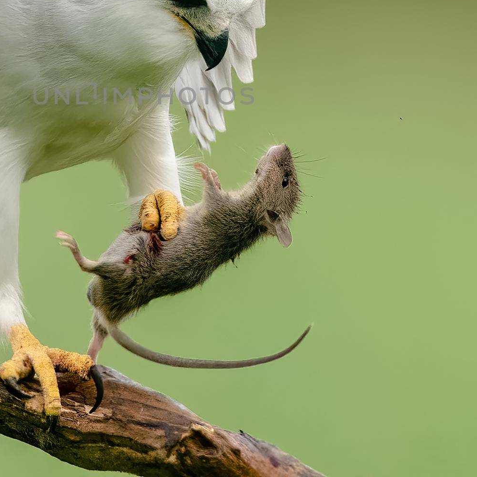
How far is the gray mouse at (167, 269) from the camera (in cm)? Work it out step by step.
Edge pixels: (55, 236), (291, 236)
Actual size: about 6.8 cm
Size in the image = 291 - 55 = 236 px
Focal length: about 16380 px
Depth = focal length * actual size / size in the image = 16380 * 6.8 / 236 = 472.0 cm
